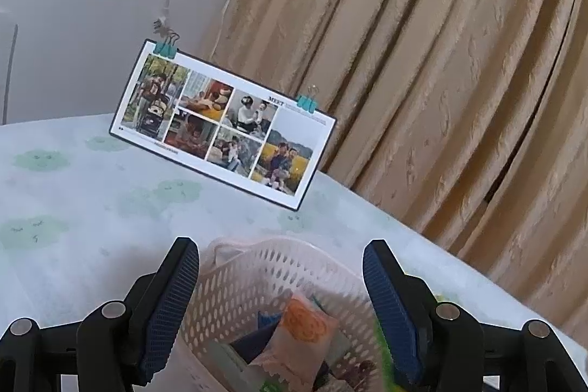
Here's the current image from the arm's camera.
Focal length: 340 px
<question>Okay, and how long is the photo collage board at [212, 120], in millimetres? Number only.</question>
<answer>287</answer>
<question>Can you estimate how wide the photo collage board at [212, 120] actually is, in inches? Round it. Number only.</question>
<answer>5</answer>
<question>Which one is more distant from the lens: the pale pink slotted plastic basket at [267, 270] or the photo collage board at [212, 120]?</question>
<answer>photo collage board</answer>
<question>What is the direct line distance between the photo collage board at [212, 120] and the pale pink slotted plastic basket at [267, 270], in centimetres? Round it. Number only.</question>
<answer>25</answer>
